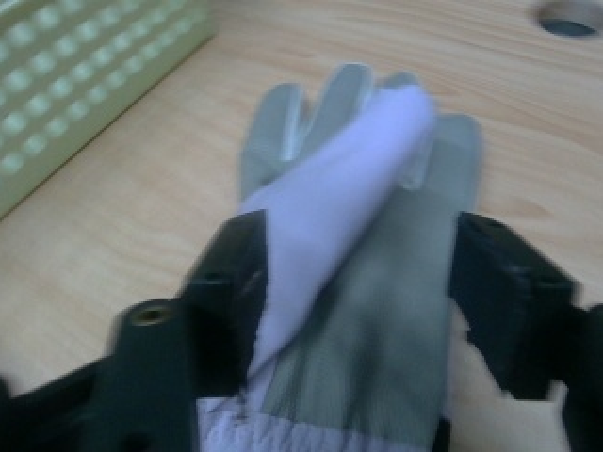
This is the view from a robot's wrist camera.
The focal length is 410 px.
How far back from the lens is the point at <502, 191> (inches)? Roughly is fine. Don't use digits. eight inches
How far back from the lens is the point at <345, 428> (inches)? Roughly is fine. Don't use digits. five inches
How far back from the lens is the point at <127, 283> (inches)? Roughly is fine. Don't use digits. eight inches
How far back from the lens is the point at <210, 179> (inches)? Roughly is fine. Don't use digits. nine inches
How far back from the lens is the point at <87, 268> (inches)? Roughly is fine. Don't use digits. eight inches
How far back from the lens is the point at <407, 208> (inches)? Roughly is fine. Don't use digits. seven inches
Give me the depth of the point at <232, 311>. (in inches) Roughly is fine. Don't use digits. three inches
